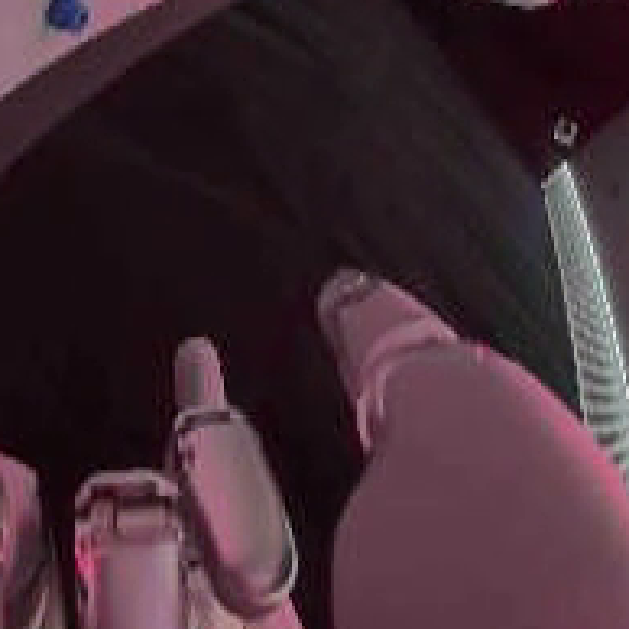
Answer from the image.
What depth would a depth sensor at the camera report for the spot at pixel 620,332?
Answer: 2.06 m
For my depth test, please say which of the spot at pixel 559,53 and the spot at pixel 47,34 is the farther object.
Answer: the spot at pixel 559,53
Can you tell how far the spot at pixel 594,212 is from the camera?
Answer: 2.67 m
